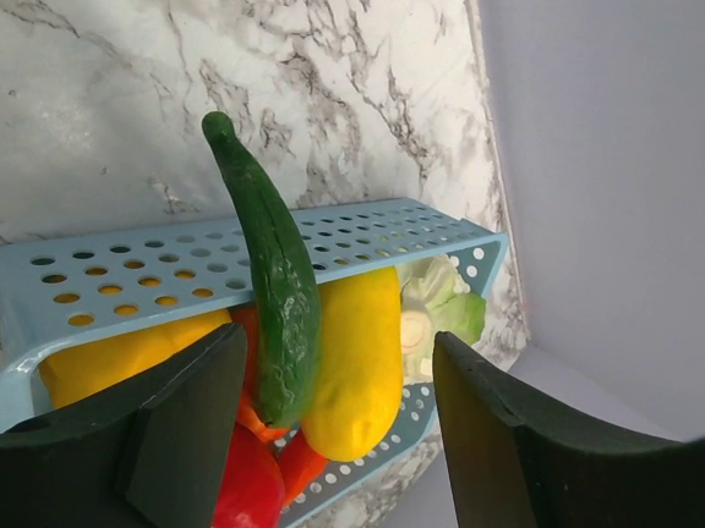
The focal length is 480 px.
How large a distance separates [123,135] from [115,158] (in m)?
0.011

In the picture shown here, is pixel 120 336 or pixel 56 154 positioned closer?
pixel 120 336

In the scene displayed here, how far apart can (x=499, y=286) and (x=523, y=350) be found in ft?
0.843

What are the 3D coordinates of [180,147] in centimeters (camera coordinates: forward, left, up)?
(23.1, 8.2, 5.6)

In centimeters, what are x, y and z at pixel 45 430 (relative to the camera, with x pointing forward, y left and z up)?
(6.7, 4.4, -2.4)

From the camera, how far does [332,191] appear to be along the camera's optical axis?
314 millimetres

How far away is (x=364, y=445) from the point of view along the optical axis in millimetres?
258

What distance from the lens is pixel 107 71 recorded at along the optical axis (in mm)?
195

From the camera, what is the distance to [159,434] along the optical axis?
85mm

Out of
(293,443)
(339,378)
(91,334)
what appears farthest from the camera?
(293,443)

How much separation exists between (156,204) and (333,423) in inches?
5.67

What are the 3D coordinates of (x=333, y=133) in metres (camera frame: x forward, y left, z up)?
(0.292, 0.011, 0.078)

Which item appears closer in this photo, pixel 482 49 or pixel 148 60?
pixel 148 60

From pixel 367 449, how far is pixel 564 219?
0.310 meters

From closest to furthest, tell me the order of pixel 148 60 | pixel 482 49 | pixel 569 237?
1. pixel 148 60
2. pixel 482 49
3. pixel 569 237

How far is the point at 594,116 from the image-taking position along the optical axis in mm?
333

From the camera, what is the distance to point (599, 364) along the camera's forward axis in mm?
682

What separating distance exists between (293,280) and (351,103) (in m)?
0.151

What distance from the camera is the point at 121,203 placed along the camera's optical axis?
225 millimetres

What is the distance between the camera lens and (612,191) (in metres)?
0.378

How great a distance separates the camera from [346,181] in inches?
12.55

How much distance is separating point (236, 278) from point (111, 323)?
5.6 centimetres

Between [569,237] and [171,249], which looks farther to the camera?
[569,237]
